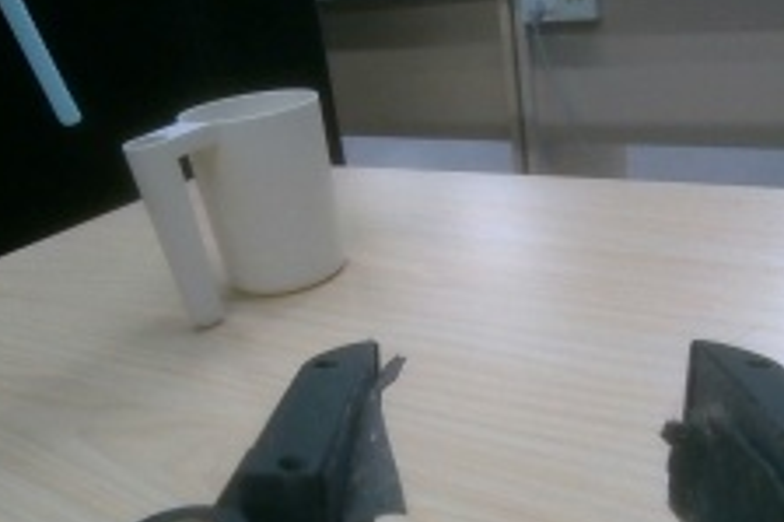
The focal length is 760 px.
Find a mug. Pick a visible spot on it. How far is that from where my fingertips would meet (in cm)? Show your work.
Where the fingertips would meet: at (524, 394), depth ≈ 11.2 cm
Mug: at (250, 197), depth ≈ 39.5 cm
Forward = object depth - fingertip depth = 39.5 - 11.2 = 28.3 cm
Right of the fingertips ≈ -12.0 cm
Down from the fingertips ≈ -8.6 cm
Total distance = √(forward² + right² + down²) = √(28.3² + (-12.0)² + (-8.6)²) = 31.9 cm
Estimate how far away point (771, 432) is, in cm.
8.0
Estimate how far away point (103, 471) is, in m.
0.301
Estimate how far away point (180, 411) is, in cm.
33.2
